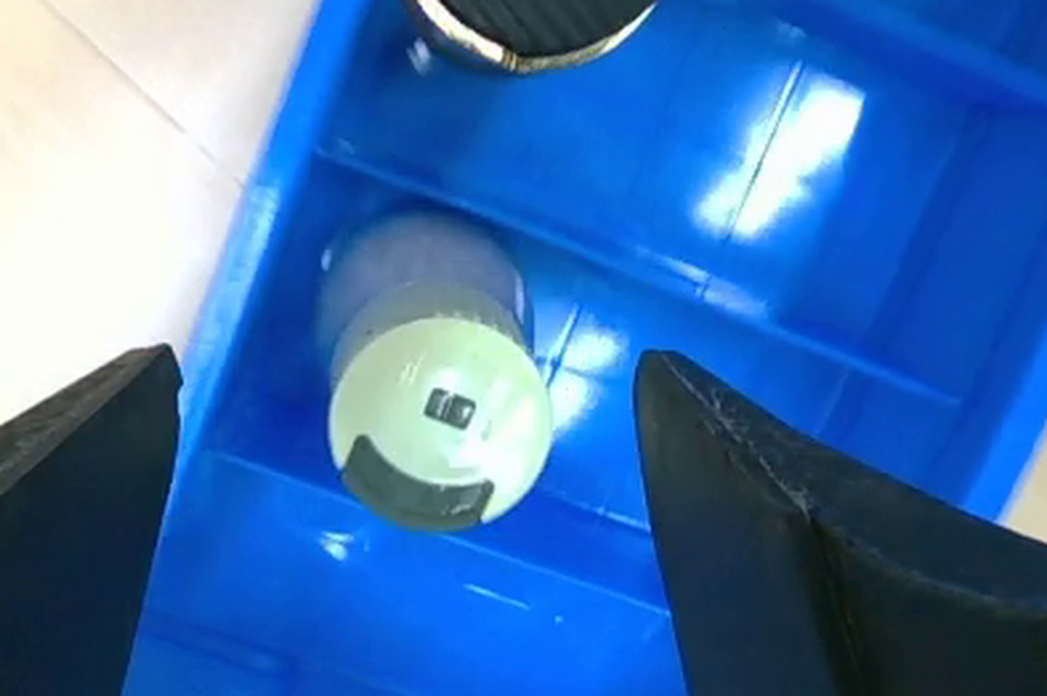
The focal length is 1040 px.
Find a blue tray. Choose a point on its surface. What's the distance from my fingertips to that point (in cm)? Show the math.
Where the fingertips would meet: at (405, 367), depth ~ 14.9 cm
Blue tray: at (867, 179), depth ~ 32.6 cm
Forward = object depth - fingertip depth = 32.6 - 14.9 = 17.7 cm
Right of the fingertips ~ 13.9 cm
Down from the fingertips ~ -4.0 cm
Straight-line distance = sqrt(forward**2 + right**2 + down**2) = sqrt(17.7**2 + 13.9**2 + (-4.0)**2) = 22.9 cm
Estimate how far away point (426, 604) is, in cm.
34.3
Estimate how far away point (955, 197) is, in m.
0.311
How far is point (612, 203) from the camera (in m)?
0.324
